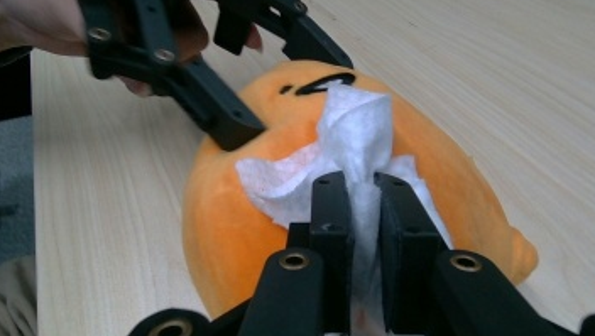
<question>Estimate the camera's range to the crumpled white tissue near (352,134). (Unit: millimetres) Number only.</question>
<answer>96</answer>
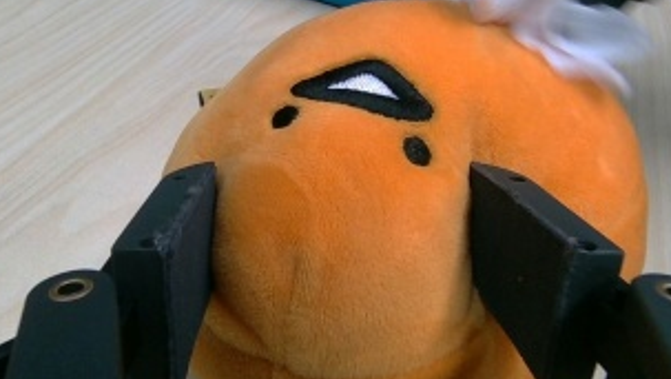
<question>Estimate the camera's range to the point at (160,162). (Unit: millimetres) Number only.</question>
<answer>196</answer>
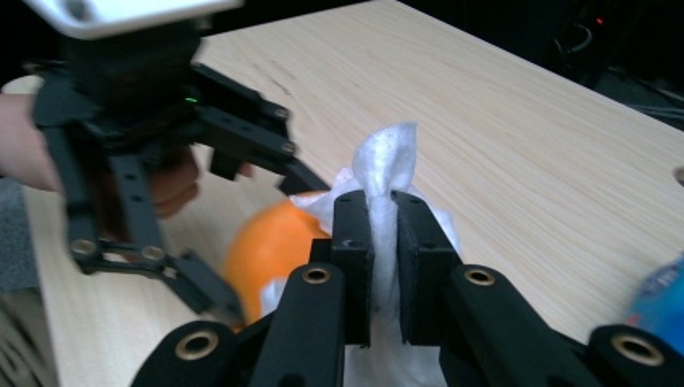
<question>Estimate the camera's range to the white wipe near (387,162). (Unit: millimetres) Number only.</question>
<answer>101</answer>
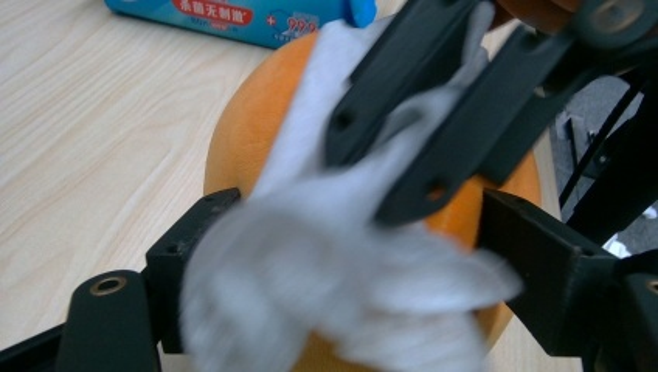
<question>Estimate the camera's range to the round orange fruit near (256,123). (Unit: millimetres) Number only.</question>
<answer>95</answer>
